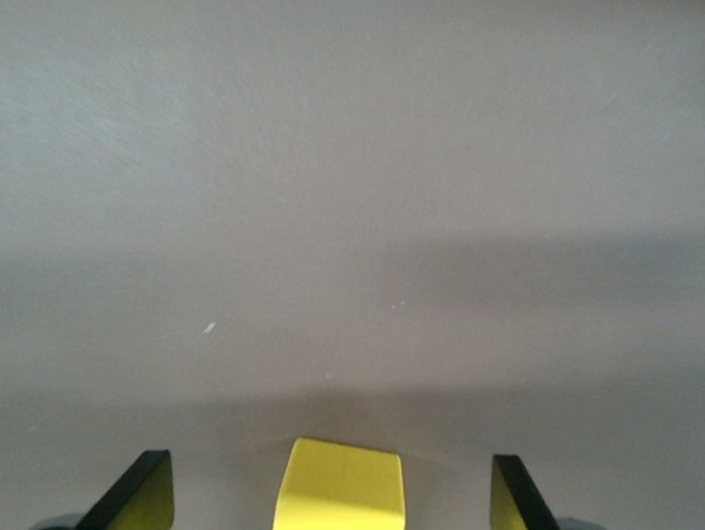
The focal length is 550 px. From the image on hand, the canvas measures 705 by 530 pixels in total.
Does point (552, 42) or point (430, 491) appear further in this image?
point (430, 491)

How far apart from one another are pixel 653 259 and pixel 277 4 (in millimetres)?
191

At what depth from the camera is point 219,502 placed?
0.839 feet

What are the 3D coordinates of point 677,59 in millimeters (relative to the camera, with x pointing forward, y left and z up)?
(216, -133, 84)

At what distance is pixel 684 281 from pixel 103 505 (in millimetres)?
233

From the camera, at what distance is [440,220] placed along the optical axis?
23.1 centimetres

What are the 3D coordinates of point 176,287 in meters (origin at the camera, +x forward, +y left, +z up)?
(0.240, 0.077, -0.010)

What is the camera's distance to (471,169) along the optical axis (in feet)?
0.74

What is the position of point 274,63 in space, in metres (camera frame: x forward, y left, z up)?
(0.223, 0.032, 0.082)

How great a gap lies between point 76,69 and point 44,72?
0.01m

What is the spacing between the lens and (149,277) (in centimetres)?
24.0

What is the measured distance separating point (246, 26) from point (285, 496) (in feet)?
0.61

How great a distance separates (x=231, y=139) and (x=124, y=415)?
0.439 feet

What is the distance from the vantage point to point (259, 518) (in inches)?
10.09

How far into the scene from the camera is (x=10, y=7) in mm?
224

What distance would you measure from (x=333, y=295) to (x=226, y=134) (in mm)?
81

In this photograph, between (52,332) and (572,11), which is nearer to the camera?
(572,11)

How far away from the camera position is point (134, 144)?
0.23 m

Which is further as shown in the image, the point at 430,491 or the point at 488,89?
the point at 430,491

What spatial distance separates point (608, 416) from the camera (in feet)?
0.79

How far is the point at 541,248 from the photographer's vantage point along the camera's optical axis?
231mm
